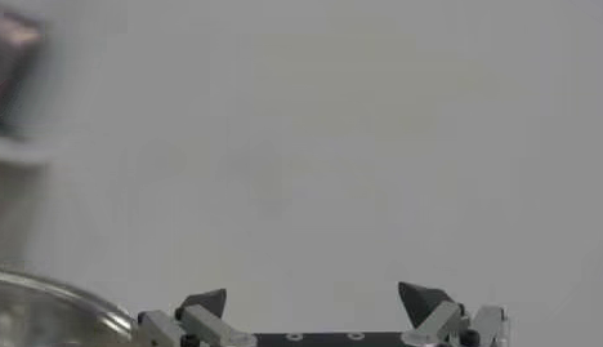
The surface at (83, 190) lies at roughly 69 cm from the camera.
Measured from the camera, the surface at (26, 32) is 91 cm away.
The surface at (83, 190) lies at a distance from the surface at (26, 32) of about 45 cm.
